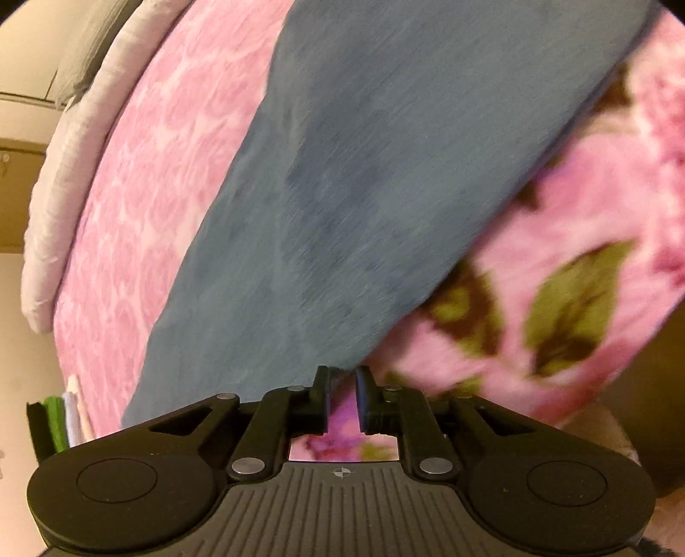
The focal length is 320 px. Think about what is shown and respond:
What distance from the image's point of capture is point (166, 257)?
328 mm

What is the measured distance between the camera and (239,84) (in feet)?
0.887

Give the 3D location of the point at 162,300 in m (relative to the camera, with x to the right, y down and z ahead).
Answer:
(-0.207, 0.009, 0.331)

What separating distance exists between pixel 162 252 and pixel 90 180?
455 mm

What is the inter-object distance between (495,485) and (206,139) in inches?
14.30

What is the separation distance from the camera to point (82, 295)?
1.809ft

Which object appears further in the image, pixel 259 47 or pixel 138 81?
pixel 138 81

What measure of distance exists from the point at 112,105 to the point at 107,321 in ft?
1.429

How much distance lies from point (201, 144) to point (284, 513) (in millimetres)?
354

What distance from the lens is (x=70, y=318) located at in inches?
25.29

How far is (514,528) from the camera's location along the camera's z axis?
0.033 metres

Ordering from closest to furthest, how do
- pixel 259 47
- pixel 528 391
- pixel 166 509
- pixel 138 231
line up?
pixel 166 509 → pixel 528 391 → pixel 259 47 → pixel 138 231

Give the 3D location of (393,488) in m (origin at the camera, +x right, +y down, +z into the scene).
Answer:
(0.009, 0.034, 0.048)

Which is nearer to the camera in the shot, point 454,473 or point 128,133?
point 454,473

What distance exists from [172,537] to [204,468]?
0.018 m

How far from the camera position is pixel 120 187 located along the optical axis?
16.77 inches

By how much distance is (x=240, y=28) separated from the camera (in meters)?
0.280

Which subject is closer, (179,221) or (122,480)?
(122,480)

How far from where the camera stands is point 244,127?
0.261 meters

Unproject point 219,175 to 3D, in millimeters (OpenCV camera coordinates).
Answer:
(-116, -113, 276)

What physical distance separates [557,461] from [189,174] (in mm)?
376

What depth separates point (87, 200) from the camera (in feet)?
1.803

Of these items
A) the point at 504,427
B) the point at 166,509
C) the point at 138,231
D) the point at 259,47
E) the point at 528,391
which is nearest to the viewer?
the point at 166,509
